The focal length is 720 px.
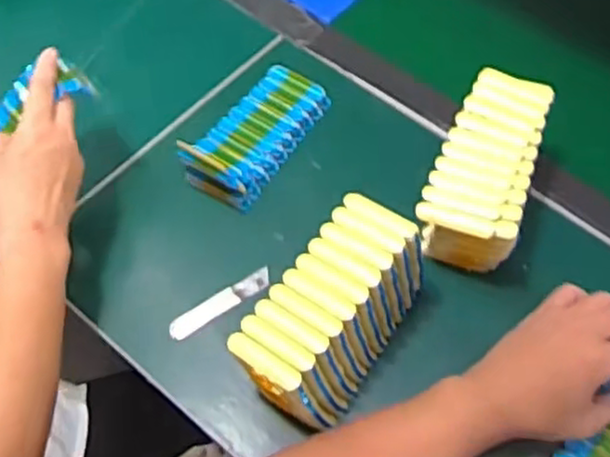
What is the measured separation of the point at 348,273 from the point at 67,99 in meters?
0.270

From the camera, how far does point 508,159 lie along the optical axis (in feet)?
1.941

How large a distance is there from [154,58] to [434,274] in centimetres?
37.5

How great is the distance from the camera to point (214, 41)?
30.66 inches

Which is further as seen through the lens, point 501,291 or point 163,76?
point 163,76

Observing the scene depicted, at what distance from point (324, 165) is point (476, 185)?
16.6 centimetres

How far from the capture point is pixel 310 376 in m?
0.499

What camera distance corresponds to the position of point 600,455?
545mm

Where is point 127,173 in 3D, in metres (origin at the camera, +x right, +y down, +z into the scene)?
(-0.164, -0.051, 0.677)

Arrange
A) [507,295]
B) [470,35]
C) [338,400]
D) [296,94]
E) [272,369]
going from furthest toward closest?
[470,35]
[296,94]
[507,295]
[338,400]
[272,369]

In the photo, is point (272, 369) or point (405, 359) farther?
point (405, 359)

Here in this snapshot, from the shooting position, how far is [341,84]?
2.374 ft

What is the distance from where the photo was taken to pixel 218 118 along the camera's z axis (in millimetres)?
709

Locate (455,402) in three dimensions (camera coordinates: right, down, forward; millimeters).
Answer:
(108, 125, 513)

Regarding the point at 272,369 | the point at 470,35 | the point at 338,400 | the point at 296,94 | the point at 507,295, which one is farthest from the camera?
the point at 470,35

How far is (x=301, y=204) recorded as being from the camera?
0.671 metres

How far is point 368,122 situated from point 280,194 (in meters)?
0.118

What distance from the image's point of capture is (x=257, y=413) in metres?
0.573

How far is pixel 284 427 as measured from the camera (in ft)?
1.861

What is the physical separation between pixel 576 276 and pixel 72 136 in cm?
44.3

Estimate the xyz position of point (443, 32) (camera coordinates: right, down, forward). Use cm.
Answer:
(16.9, -24.1, 87.9)

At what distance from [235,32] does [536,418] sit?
0.500 m

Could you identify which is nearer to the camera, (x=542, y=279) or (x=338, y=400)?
(x=338, y=400)
